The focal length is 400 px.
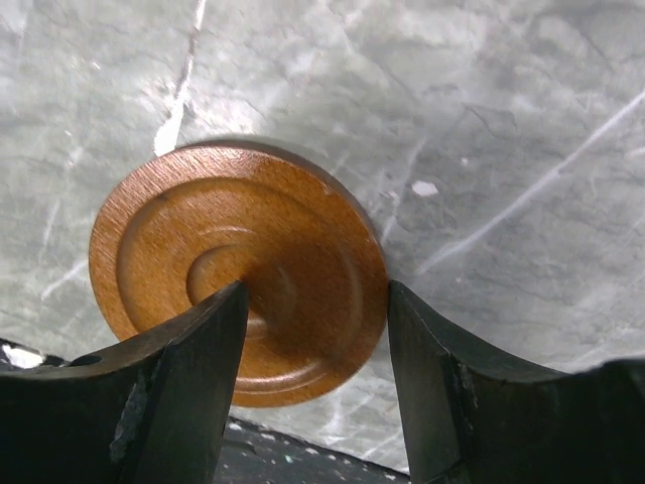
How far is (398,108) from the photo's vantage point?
0.123 meters

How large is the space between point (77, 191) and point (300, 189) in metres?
0.084

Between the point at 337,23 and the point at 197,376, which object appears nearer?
the point at 197,376

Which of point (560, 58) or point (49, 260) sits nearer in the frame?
point (560, 58)

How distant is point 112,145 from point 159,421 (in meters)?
0.100

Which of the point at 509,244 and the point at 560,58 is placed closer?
the point at 560,58

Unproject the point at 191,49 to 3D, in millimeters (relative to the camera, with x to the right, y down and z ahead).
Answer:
(-42, -58, 120)

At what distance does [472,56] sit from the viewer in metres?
0.115

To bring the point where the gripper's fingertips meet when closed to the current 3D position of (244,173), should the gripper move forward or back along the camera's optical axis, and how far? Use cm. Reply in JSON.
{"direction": "back", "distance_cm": 2.1}

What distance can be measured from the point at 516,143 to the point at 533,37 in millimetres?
30

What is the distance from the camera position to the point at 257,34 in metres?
0.117

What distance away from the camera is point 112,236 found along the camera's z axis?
139 millimetres

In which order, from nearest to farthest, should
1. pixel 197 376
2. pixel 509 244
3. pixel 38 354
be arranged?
1. pixel 197 376
2. pixel 509 244
3. pixel 38 354

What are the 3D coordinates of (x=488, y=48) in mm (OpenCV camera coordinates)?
(46, -56, 114)

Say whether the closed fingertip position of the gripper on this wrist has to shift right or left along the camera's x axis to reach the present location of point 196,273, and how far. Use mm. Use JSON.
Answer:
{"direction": "left", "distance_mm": 45}

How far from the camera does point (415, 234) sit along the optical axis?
0.460 feet

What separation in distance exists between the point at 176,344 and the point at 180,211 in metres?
0.064

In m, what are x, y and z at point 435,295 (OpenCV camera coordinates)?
(0.040, 0.021, 0.150)

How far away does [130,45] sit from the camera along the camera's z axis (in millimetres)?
121

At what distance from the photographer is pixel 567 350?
15.6cm

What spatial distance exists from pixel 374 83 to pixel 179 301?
0.349ft

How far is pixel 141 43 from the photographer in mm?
120

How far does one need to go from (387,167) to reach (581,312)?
0.306ft

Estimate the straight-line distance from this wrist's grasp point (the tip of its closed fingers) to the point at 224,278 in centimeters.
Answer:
3.5

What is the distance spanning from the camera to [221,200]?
0.135 metres

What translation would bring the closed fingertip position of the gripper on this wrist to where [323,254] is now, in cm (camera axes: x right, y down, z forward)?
(0.3, -1.3, -0.9)

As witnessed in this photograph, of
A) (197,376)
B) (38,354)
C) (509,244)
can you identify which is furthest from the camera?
(38,354)
